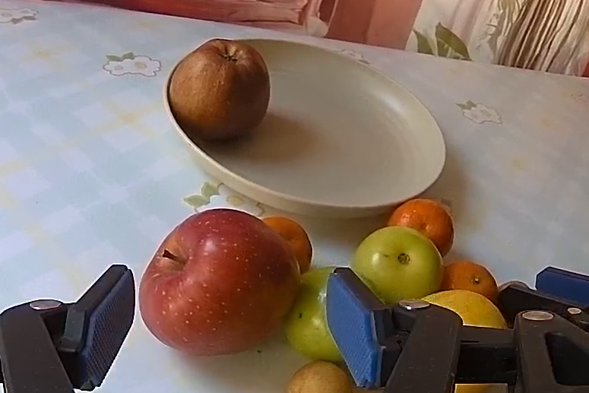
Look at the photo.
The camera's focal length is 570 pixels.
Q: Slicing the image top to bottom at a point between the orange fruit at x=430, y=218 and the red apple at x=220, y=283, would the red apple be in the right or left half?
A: Left
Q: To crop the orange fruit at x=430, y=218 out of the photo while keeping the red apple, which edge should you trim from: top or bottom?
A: Top
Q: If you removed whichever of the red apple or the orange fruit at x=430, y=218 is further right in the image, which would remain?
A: The red apple
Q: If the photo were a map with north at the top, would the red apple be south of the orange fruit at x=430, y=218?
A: Yes
